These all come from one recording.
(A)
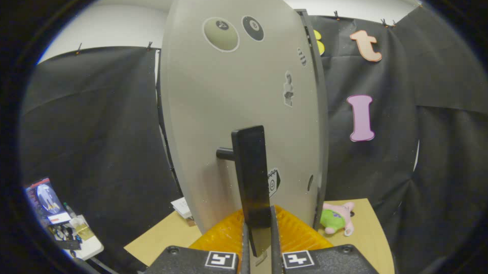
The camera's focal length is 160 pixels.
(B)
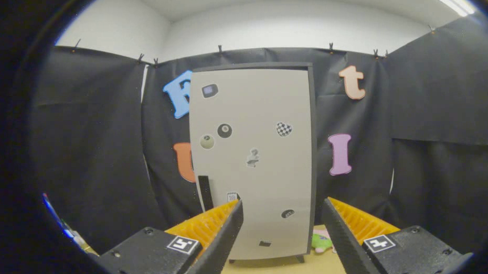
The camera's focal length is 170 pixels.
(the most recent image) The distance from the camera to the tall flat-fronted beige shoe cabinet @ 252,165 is fifty centimetres.
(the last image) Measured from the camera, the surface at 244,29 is one hundred eleven centimetres away.
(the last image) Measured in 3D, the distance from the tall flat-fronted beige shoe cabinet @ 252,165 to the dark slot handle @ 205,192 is nineteen centimetres.
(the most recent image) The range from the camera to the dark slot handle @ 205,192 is fifty-two centimetres.
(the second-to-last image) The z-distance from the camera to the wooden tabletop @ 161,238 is sixty-one centimetres.
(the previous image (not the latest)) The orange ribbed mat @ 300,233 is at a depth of nine centimetres.
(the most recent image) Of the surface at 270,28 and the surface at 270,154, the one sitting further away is the surface at 270,28.
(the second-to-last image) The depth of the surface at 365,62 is sixty-nine centimetres.
